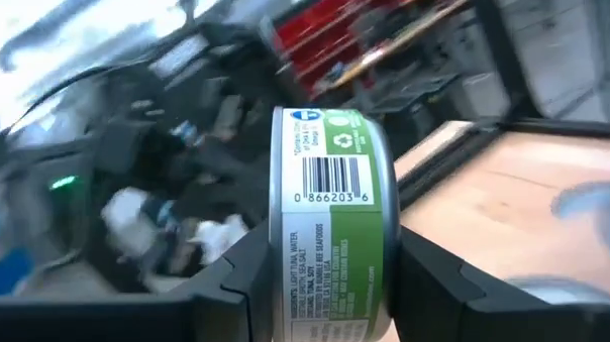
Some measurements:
Determine the distance from the green-labelled round tin @ (331, 232) to the surface at (80, 78).
Options: 48.7 cm | 105.9 cm | 33.1 cm | 71.8 cm
Answer: 33.1 cm
Determine whether the surface at (544, 78) is positioned farther from the camera than the surface at (274, 230).
Options: Yes | No
Answer: Yes
The surface at (318, 144) to the surface at (377, 134), how far? Give it in centimetres.
Answer: 1.8 cm
depth from camera for the green-labelled round tin @ (331, 232)
Options: 8.0 cm | 17.4 cm | 3.7 cm
Answer: 8.0 cm
Estimate depth: the surface at (280, 173).
Options: 4.5 cm | 8.5 cm | 1.3 cm | 2.4 cm
Answer: 8.5 cm
Camera-to-surface at (377, 134) range?
Options: 9.5 cm | 4.5 cm
Answer: 9.5 cm
Quick one: depth of the surface at (318, 144)?
Options: 3.4 cm | 9.1 cm | 5.5 cm
Answer: 9.1 cm
What is the distance between the camera and the surface at (490, 73)?
Options: 144.9 cm | 304.2 cm
Answer: 304.2 cm
